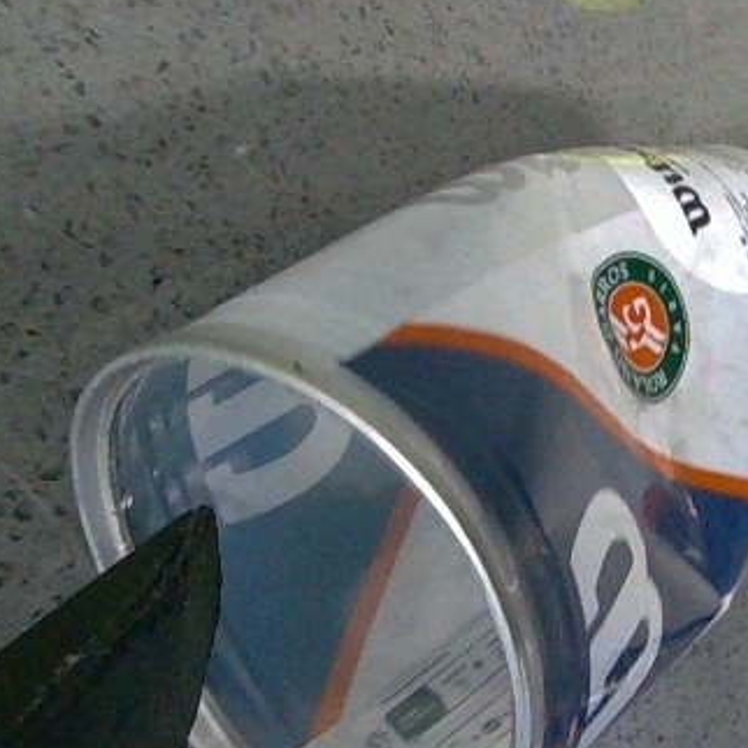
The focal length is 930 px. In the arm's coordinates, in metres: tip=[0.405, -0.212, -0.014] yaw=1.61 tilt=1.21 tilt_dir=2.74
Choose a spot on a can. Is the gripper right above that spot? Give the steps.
Can: pixel (493, 440)
Spot straight below the gripper: (516, 564)
Error right in the picture: about -0.003 m
Error up in the picture: about 0.015 m
Picture right, in the arm's axes = (cos(yaw), sin(yaw)) = (cos(1.61), sin(1.61)) = (-0.039, 0.999)
Picture up, in the arm's axes = (-sin(yaw), cos(yaw)) = (-0.999, -0.039)
Move = error right * picture right + error up * picture up = -0.003 * (-0.039, 0.999) + 0.015 * (-0.999, -0.039) = (-0.015, -0.004) m
New position = tip + move = (0.405, -0.212) + (-0.015, -0.004) = (0.390, -0.216) m
Length of the move = sqrt((-0.015)^2 + (-0.004)^2) = 0.016 m
Lined up (within 0.02 m)? 0.016 < 0.02, so yes
